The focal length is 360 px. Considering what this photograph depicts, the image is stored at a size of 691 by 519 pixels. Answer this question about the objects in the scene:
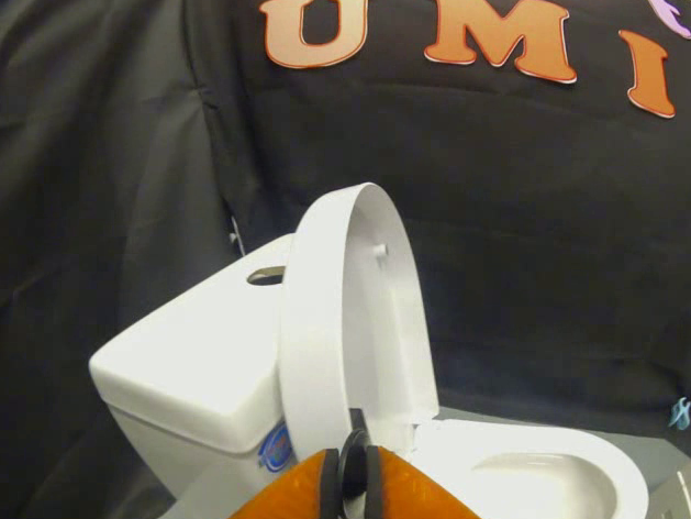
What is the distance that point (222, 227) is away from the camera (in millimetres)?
1056

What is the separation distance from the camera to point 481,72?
2.448 ft

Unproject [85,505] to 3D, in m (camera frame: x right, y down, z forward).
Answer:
(-0.713, 0.694, 0.531)

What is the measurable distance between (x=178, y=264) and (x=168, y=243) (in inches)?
2.95

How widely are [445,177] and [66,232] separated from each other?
3.124 ft

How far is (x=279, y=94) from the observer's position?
94.3 cm

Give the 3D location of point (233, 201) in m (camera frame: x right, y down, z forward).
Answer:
(-0.347, -0.215, 1.080)

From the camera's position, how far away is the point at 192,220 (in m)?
0.972

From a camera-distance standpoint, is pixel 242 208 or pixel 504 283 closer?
pixel 504 283

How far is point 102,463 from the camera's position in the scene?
637mm

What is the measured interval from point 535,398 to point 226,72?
1.593 m

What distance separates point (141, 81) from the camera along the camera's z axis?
0.781 m

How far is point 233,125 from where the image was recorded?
1009mm

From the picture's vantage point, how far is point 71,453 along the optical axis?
0.572 m

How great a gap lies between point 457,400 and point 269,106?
1.264 metres

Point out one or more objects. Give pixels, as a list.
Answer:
- toilet lid (354,327)
- tank (188,364)

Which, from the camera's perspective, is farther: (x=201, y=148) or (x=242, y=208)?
(x=242, y=208)

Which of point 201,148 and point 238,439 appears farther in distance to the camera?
point 201,148
